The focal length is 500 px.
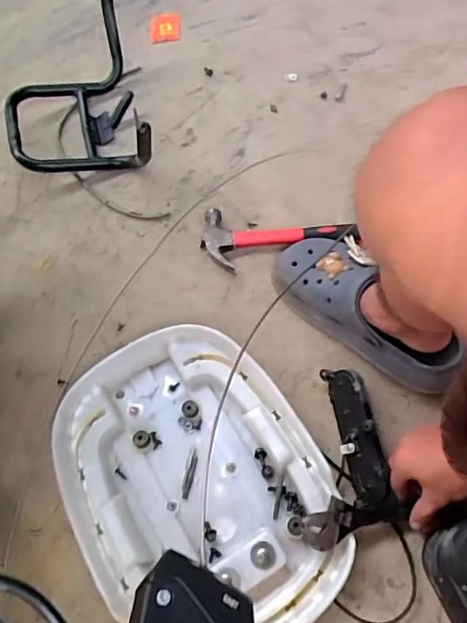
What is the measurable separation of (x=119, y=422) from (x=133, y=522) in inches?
4.57

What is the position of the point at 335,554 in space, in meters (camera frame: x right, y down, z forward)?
(0.110, 0.263, 0.540)

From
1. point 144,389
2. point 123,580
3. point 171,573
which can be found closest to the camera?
point 171,573

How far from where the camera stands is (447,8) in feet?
2.898

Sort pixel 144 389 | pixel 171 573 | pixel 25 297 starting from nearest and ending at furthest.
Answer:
1. pixel 171 573
2. pixel 144 389
3. pixel 25 297

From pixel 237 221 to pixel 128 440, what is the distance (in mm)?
342

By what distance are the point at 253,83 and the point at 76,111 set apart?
298 millimetres

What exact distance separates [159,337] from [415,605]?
41.7cm

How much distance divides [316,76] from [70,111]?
1.377 feet

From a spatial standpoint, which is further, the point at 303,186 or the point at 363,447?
the point at 303,186

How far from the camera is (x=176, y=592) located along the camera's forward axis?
0.535ft

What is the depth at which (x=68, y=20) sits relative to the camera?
934 mm

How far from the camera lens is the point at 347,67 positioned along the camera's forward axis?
846mm

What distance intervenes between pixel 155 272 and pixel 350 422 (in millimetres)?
337

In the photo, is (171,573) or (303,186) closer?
(171,573)

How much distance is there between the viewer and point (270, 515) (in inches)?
22.56

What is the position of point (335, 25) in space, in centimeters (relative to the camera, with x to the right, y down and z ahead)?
(18.4, -51.2, 89.1)

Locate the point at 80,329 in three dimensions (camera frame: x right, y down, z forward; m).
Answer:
(-0.209, 0.025, 0.694)

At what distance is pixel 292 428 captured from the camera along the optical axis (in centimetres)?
59.1

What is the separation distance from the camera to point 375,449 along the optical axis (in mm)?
563

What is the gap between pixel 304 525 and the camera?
53.4 centimetres

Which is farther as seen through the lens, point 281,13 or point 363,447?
point 281,13

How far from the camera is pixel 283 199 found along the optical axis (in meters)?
0.753
